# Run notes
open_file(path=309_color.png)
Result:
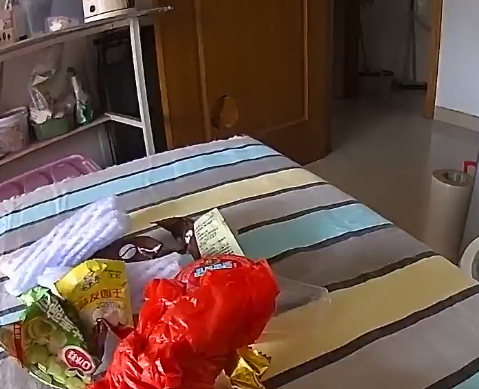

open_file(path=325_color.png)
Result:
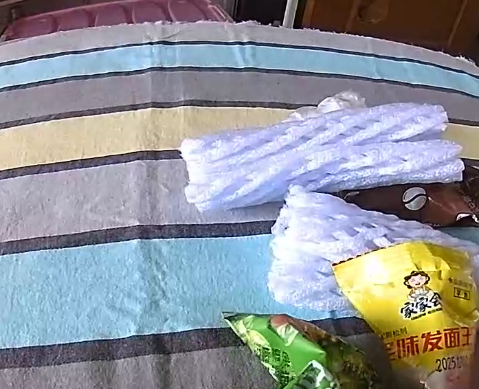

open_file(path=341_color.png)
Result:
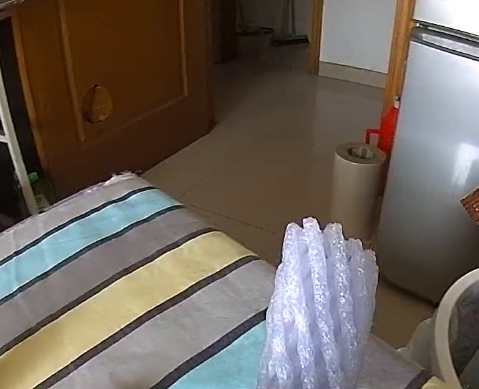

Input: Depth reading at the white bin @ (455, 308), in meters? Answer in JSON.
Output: {"result_m": 0.32}
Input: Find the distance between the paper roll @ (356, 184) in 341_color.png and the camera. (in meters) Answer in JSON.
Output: {"result_m": 1.04}
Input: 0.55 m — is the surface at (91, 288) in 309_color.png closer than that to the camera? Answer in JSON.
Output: {"result": true}
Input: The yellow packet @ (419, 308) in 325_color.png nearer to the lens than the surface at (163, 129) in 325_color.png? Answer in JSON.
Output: {"result": true}
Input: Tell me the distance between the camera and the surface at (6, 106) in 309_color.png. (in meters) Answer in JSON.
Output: {"result_m": 1.30}
